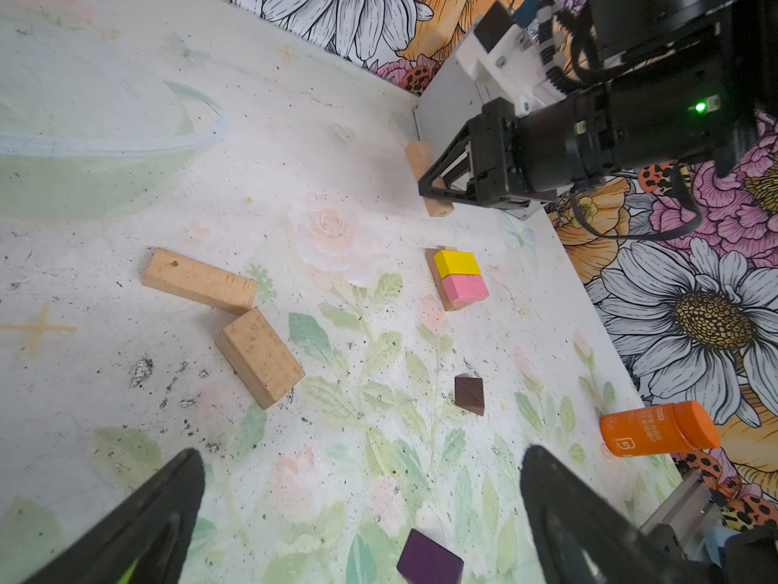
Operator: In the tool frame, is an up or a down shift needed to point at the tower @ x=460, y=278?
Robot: down
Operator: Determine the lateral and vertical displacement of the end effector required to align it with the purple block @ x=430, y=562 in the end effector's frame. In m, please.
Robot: 0.050 right, 0.194 down
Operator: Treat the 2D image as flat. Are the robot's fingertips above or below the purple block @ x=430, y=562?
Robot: Above
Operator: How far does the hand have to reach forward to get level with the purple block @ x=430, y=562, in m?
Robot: 0.067
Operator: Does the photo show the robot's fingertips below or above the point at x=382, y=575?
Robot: Above
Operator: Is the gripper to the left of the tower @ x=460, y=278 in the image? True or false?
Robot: True
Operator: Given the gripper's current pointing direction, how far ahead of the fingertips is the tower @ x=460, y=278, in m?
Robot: 0.292
